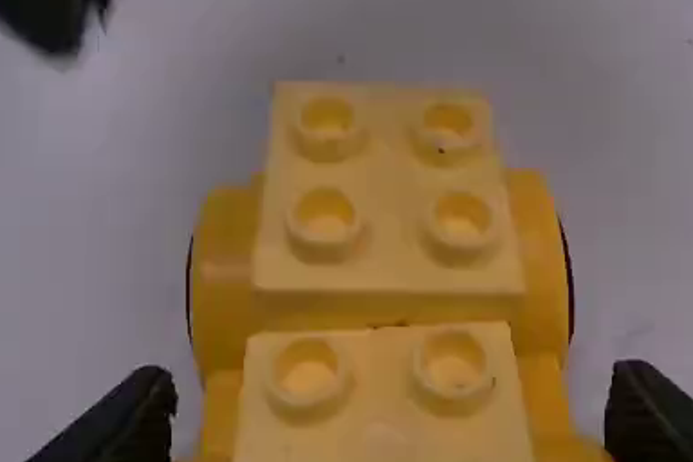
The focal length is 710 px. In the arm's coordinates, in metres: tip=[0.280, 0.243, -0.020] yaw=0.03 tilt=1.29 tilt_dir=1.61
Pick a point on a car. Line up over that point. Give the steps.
Car: pixel (387, 426)
Going straight down, the gripper lands at: (402, 406)
Error right in the image ≈ -0.001 m
Error up in the image ≈ -0.010 m
Image right, in the arm's axes = (cos(yaw), sin(yaw)) = (cos(0.03), sin(0.03)) = (1.000, 0.030)
Image up, in the arm's axes = (-sin(yaw), cos(yaw)) = (-0.030, 1.000)
Move = error right * image right + error up * image up = -0.001 * (1.000, 0.030) + (-0.010) * (-0.030, 1.000) = (-0.001, -0.010) m
Goal = tip + move = (0.280, 0.243) + (-0.001, -0.010) = (0.279, 0.233) m
Distance to move = sqrt((-0.001)^2 + (-0.010)^2) = 0.010 m
Lined up before the move (within 0.02 m)? 0.010 < 0.02, so yes
